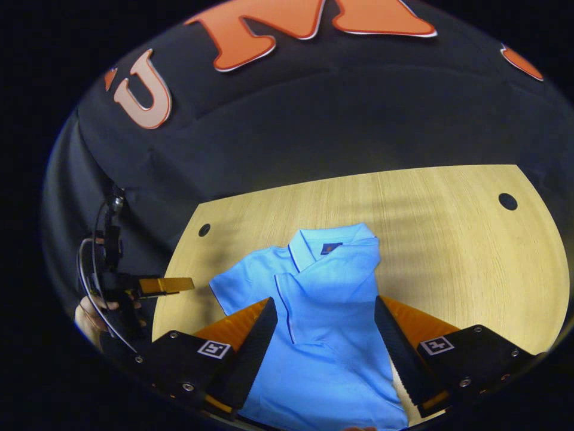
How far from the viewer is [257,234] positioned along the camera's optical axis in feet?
1.581

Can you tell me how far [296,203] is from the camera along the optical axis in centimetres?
50.0

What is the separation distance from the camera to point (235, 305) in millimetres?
358

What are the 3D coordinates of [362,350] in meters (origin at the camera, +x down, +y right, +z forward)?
(0.227, 0.100, 0.199)

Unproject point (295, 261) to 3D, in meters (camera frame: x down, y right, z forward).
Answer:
(0.103, 0.014, 0.372)

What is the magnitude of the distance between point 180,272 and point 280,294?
1.304 ft

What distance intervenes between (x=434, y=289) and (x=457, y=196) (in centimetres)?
25.0

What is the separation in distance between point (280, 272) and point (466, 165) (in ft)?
1.849

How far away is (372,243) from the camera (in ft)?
1.037

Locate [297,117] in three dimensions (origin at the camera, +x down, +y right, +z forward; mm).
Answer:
(-215, 12, 326)

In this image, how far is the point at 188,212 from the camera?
73.1 cm

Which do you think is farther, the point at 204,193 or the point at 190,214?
the point at 190,214

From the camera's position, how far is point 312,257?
362 millimetres

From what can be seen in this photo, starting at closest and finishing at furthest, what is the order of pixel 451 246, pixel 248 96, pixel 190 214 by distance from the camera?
pixel 451 246
pixel 248 96
pixel 190 214

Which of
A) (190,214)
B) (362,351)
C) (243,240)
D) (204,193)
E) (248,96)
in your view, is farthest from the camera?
(190,214)

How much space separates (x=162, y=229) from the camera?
0.783 meters

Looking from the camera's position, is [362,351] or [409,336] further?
[362,351]

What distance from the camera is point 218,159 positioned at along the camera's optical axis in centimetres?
47.8

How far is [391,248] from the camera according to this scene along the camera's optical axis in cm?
30.6

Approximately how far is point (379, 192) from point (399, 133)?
167mm

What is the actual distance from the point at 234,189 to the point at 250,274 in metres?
0.326

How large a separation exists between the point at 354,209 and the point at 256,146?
280 mm
